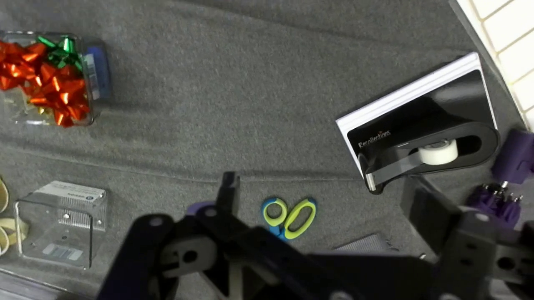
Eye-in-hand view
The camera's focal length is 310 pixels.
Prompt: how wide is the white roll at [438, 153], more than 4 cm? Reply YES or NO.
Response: NO

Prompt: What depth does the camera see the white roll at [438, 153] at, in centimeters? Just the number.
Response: 38.0

